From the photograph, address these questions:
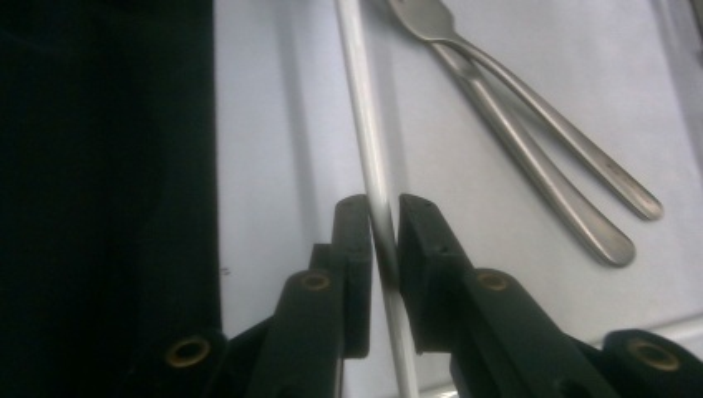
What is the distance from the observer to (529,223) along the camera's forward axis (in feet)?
0.53

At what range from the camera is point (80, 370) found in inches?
5.13

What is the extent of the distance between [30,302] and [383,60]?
0.17 metres

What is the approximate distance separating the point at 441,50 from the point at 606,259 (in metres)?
0.12

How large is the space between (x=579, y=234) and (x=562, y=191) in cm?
2.1

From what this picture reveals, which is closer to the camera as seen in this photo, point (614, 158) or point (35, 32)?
point (35, 32)

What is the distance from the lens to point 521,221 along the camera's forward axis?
160 mm

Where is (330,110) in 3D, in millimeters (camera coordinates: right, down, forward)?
(-9, -38, 154)

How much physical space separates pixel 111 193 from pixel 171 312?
0.180ft

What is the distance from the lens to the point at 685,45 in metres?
0.20

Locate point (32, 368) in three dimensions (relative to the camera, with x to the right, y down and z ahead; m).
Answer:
(-0.111, 0.059, 0.125)

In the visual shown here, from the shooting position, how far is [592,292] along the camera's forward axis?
0.521ft

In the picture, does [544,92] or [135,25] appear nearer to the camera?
[135,25]

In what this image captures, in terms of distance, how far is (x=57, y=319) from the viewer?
0.13 m

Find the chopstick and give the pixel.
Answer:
(365, 141)

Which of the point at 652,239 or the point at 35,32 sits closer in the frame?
the point at 35,32

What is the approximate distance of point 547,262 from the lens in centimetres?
15.8

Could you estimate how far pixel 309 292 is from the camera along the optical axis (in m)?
0.07
